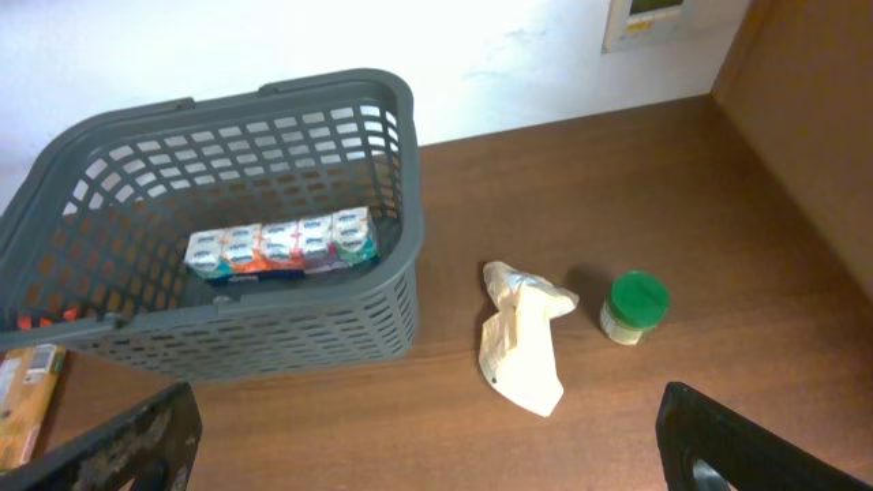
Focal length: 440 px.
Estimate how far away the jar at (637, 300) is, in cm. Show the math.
Real span ~ 9.2 cm
Edges: (618, 341), (650, 276)
Span in the image = sqrt((650 - 618)**2 + (341 - 276)**2) = 72 px
Depth = focal length * real span / span in the image = 440 * 9.2 / 72 = 56.2 cm
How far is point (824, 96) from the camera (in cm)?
59.3
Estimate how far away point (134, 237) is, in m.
0.597
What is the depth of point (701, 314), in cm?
59.0
